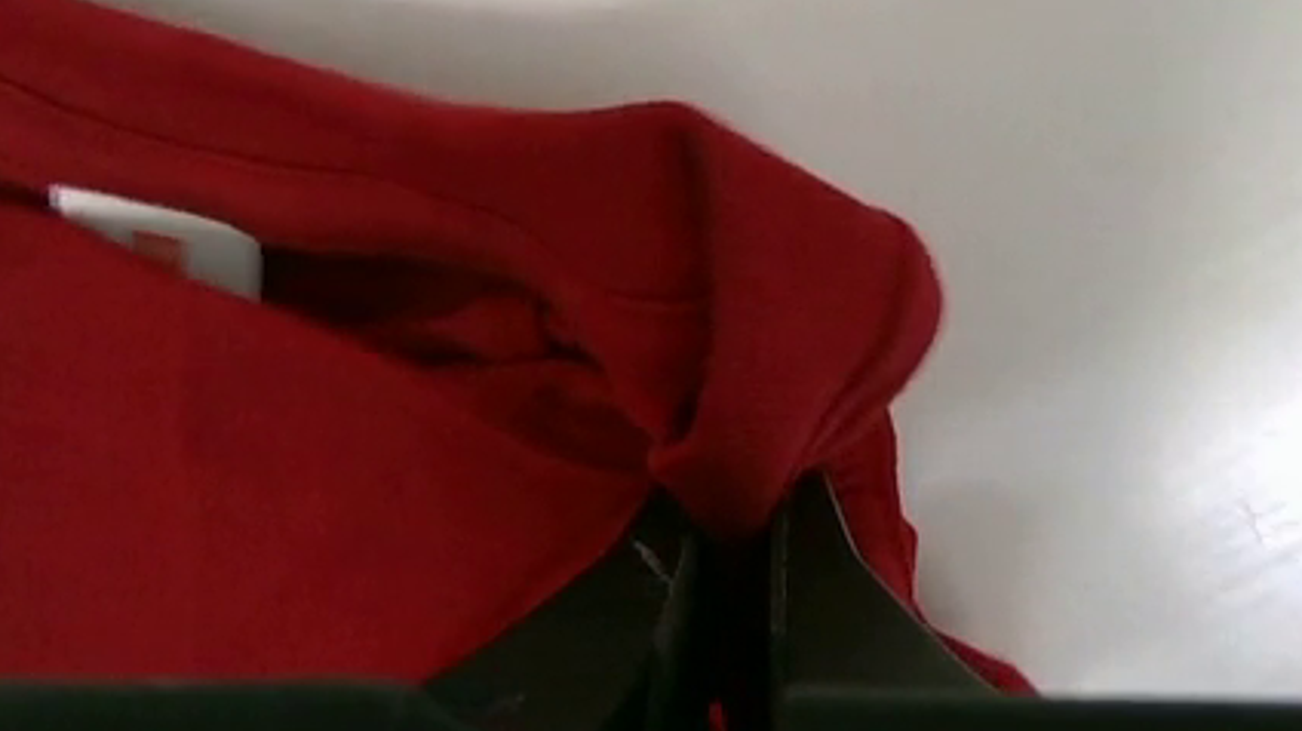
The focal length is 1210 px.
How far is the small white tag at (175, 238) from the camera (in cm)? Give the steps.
Real size ≈ 2.6 cm
Edges: (54, 190), (262, 273)
Apparent size = sqrt((262 - 54)^2 + (273 - 190)^2) = 224 px
Distance = focal length * real size / apparent size = 1210 * 2.6 / 224 = 14.0 cm
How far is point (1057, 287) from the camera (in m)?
0.162
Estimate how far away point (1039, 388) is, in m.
0.165
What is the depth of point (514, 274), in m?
0.148
